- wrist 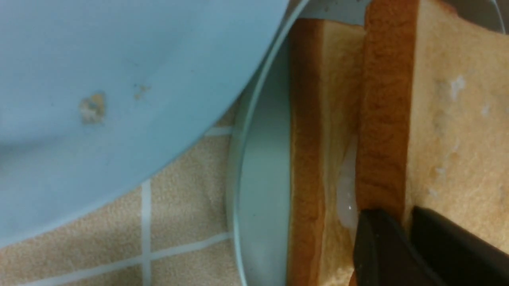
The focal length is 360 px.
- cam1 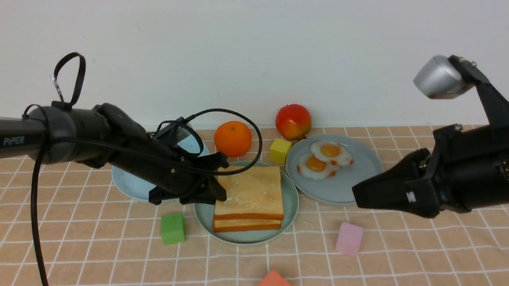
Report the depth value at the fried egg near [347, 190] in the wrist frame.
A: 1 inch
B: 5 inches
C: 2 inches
B
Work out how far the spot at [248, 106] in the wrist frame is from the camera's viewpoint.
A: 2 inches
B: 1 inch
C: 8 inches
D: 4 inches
D
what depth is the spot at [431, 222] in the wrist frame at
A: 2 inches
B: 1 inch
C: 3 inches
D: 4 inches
D
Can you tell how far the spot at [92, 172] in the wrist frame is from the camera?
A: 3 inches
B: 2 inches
A
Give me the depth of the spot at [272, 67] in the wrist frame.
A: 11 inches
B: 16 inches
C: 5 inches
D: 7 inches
C
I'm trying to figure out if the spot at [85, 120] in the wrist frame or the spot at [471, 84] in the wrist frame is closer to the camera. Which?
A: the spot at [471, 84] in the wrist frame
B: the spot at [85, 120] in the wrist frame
B
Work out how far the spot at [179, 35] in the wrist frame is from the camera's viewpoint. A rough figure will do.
4 inches
